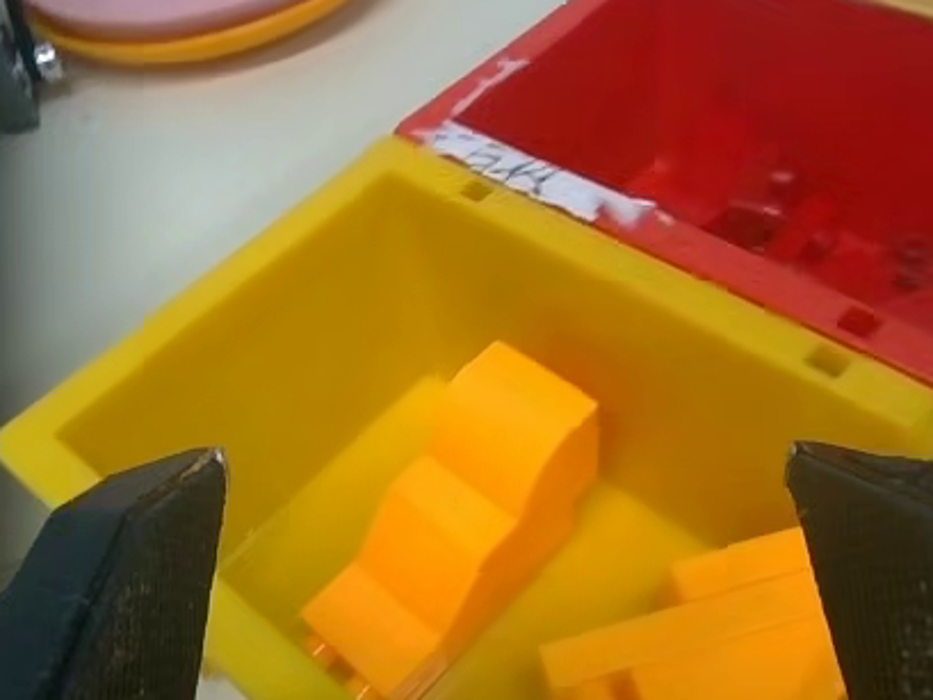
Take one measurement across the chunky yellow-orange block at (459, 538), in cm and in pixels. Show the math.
Real size ≈ 4.0 cm
Opposite edges: (389, 493), (525, 581)
Apparent size = sqrt((525 - 389)^2 + (581 - 493)^2) = 162 px
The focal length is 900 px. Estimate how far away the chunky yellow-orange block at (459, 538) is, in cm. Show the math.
Depth = focal length * real size / apparent size = 900 * 4.0 / 162 = 22.2 cm
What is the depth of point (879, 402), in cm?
16.0
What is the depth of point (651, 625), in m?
0.183
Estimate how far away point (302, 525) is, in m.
0.249
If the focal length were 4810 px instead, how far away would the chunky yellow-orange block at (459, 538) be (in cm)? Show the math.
Depth = focal length * real size / apparent size = 4810 * 4.0 / 162 = 118.8 cm
